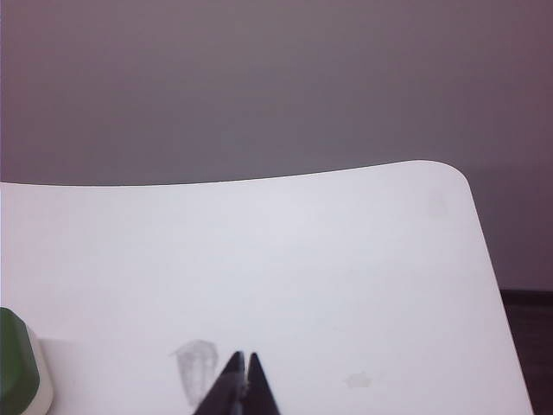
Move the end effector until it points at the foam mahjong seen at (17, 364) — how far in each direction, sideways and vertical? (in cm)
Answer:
18.3 cm to the left; 16.2 cm down
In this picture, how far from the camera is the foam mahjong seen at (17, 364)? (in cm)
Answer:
roughly 28.2 cm
